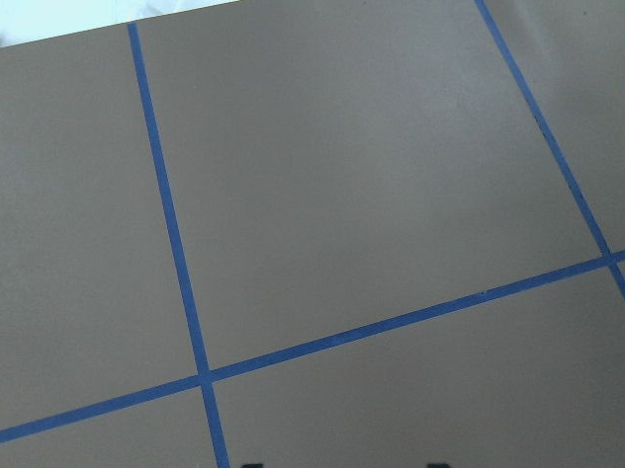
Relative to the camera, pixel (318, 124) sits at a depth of 478 mm.
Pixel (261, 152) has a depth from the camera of 466 mm.
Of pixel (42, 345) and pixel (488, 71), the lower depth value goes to pixel (42, 345).
